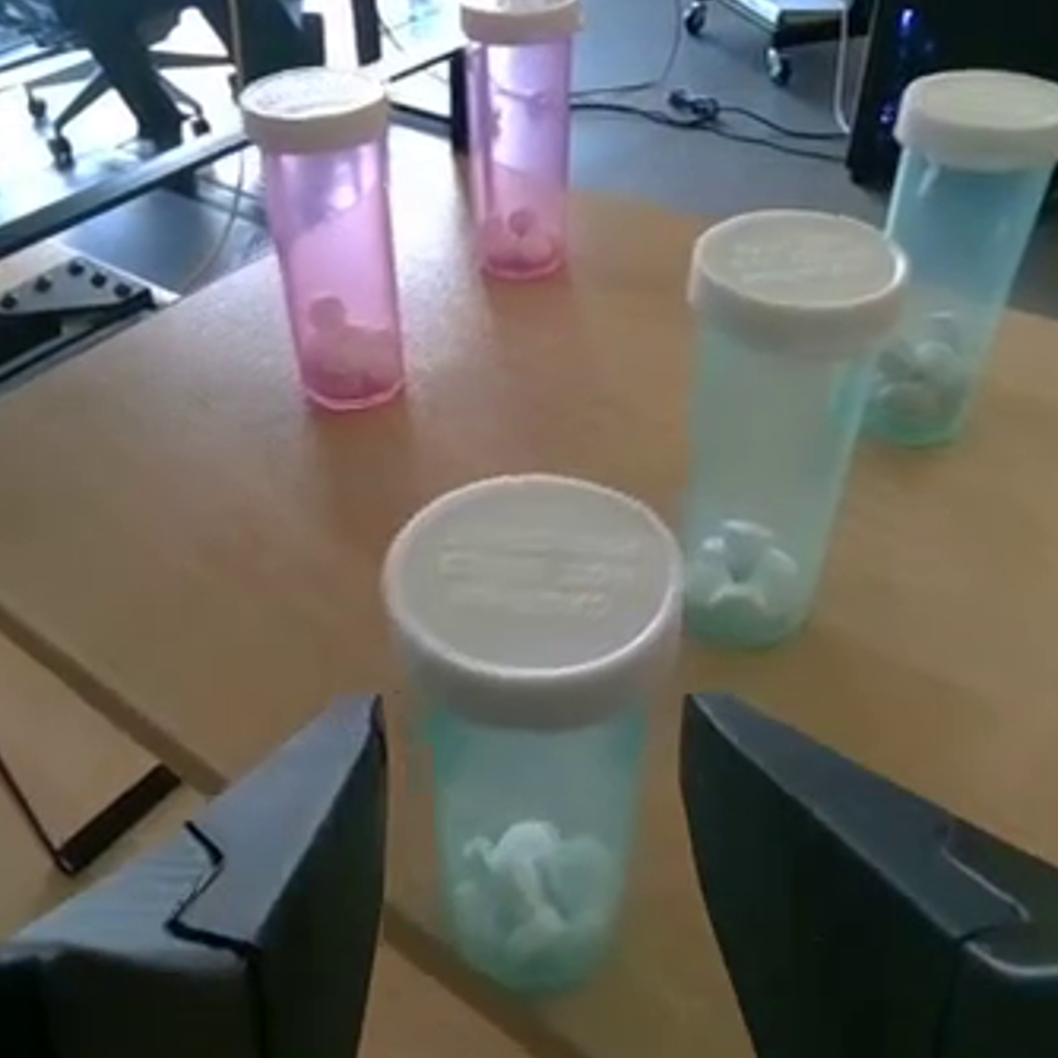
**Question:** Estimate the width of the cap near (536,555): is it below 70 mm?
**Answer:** Yep.

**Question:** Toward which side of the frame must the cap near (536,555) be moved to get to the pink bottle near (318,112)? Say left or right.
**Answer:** left

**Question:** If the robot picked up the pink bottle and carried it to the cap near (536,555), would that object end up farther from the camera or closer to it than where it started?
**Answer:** closer

